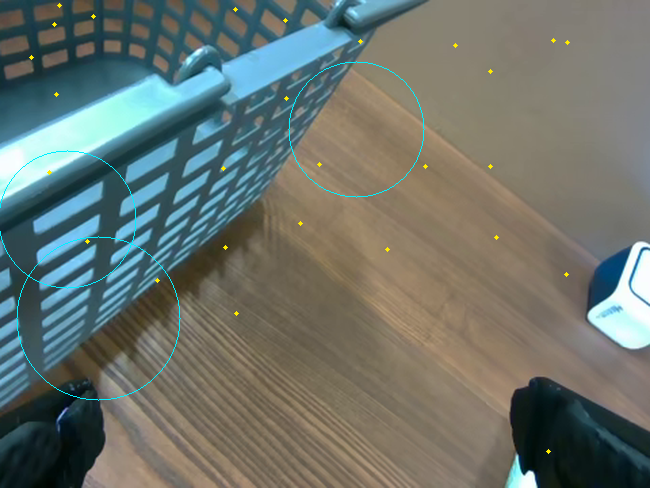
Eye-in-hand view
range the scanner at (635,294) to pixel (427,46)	45.2 centimetres
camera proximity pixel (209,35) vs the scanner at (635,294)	pixel (209,35)
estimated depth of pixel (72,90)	43.9 centimetres
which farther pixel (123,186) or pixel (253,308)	pixel (253,308)
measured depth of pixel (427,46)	66.2 centimetres
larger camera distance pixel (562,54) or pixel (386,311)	pixel (562,54)
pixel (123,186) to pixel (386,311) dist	35.8 centimetres
